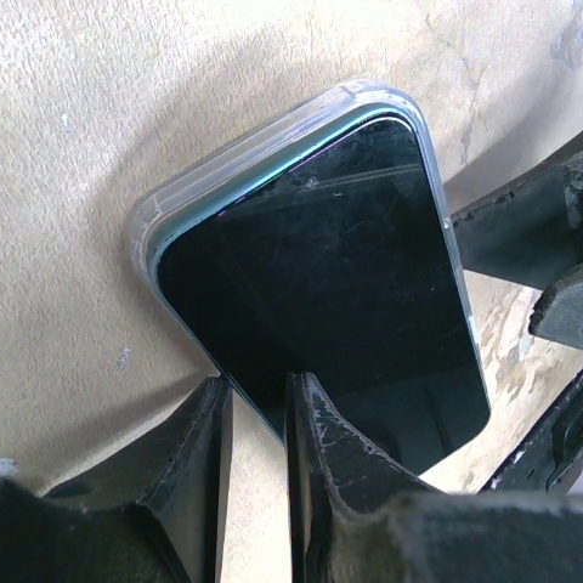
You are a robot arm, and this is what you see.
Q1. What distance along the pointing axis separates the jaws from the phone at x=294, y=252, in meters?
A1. 0.014 meters.

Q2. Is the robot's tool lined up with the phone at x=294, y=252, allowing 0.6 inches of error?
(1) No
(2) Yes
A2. 1

